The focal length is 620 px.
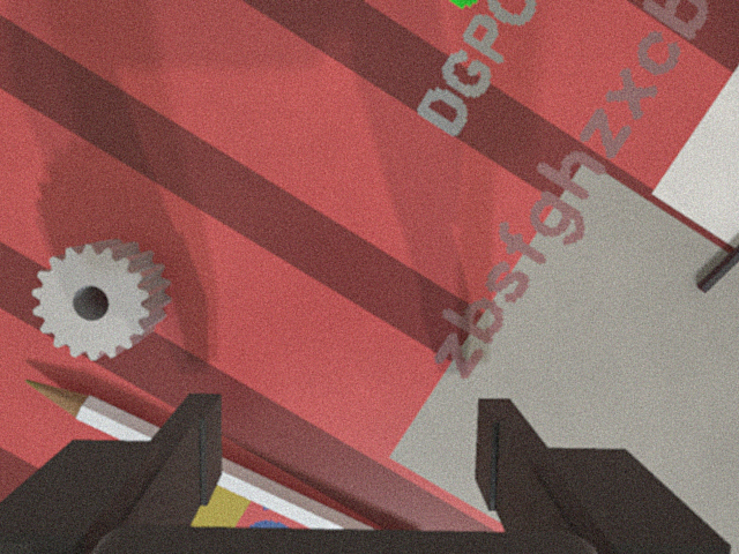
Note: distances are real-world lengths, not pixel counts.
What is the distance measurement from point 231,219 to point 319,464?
0.079 meters

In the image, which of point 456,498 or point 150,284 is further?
point 456,498

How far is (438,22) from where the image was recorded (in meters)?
0.172

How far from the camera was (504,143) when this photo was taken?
0.177m

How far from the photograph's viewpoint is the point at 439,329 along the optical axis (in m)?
0.184

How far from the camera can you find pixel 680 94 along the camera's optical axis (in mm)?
178

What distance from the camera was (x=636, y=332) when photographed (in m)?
0.187

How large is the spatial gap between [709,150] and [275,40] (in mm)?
128

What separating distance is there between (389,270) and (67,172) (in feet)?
0.318

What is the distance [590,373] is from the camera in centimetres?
18.8

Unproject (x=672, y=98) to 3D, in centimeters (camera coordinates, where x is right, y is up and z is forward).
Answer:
(8.6, 5.1, 17.8)

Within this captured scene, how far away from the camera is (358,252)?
180 millimetres

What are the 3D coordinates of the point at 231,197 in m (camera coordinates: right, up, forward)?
(-0.040, 0.023, 0.177)

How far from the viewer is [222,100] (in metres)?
0.173

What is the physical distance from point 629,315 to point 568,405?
0.033 m
